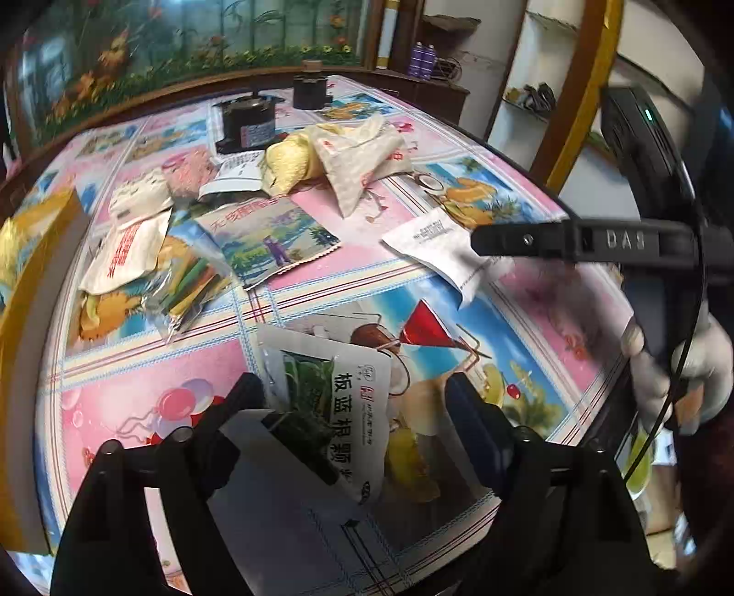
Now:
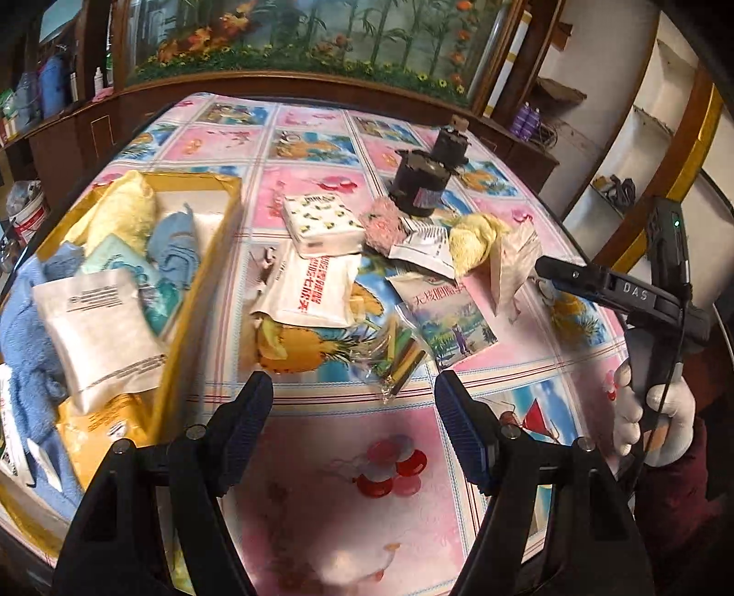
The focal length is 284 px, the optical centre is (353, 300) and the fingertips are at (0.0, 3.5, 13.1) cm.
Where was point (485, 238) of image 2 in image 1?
[304, 140]
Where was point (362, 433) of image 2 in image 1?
[154, 384]
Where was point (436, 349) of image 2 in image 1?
[236, 269]
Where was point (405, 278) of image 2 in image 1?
[214, 211]
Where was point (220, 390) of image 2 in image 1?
[55, 370]
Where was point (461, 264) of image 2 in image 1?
[283, 176]
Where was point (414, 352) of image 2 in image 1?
[207, 280]
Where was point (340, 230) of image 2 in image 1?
[141, 192]
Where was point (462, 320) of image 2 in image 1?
[279, 229]
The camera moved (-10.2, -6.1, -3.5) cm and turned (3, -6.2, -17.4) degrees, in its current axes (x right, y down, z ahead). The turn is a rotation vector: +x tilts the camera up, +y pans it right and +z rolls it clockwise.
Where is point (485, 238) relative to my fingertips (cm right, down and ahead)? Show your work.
Match in image 1: (304, 140)
Lens distortion: too large to triangulate
Depth by eye ≈ 23.9 cm
Right of the camera ≈ 12.3 cm
Down from the camera ≈ -5.8 cm
Offset = (right, down, depth) − fingertips = (12.3, -5.8, 23.9) − (0.0, 3.5, 13.1) = (12.3, -9.3, 10.8) cm
Between the fingers? no
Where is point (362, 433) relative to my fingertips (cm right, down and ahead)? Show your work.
Match in image 1: (154, 384)
Lens distortion: too large to triangulate
Depth by eye ≈ 15.6 cm
Right of the camera ≈ 0.5 cm
Down from the camera ≈ 7.9 cm
Offset = (right, down, depth) − fingertips = (0.5, 7.9, 15.6) − (0.0, 3.5, 13.1) = (0.5, 4.4, 2.5) cm
Between the fingers? no
